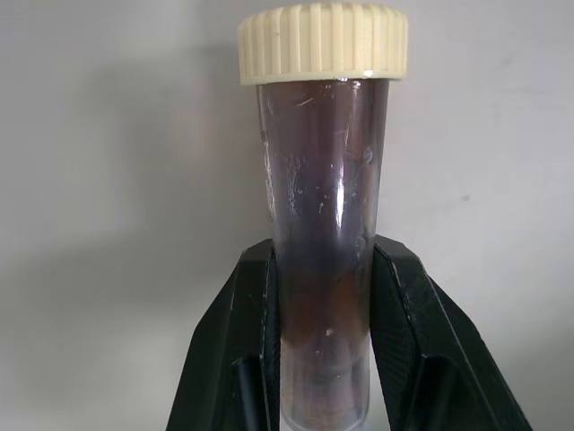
<question>What's the camera's distance to the surface at (412, 229)?
A: 0.109 metres
B: 0.054 metres
C: 0.220 metres</question>
<answer>A: 0.109 metres</answer>
<question>Estimate the camera's range to the surface at (198, 99).
A: 0.187 metres
B: 0.091 metres</question>
<answer>B: 0.091 metres</answer>
<question>I'd like the distance from the camera to the surface at (124, 52).
A: 0.022 metres
B: 0.044 metres
C: 0.088 metres</question>
<answer>C: 0.088 metres</answer>
<question>Find the real distance, not the image one, between the surface at (438, 241) and the surface at (359, 409).
A: 0.033 metres
B: 0.054 metres
C: 0.090 metres</question>
<answer>B: 0.054 metres</answer>
